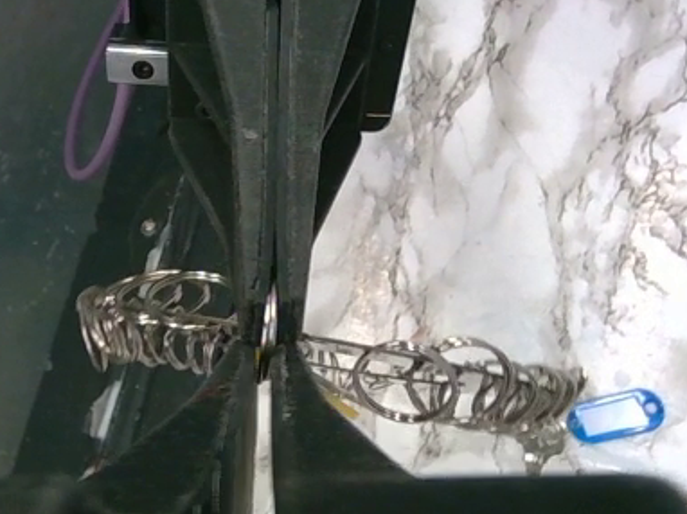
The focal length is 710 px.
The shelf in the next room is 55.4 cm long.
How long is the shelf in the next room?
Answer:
The shelf in the next room is 55.4 cm long.
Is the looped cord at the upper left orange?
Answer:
No, it's purple.
Depth to point (477, 60), please. Tell me briefly.
Answer:
Maybe 18.3 in.
Estimate the distance from the camera to the blue plastic tag at (614, 416). Tell me briefly.
Answer:
Around 15.1 in.
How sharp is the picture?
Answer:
It is somewhat soft and grainy, though the main shapes are still easy to make out.
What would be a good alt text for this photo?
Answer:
A dark gripper closes on a string of metal rings over a marble-patterned surface.
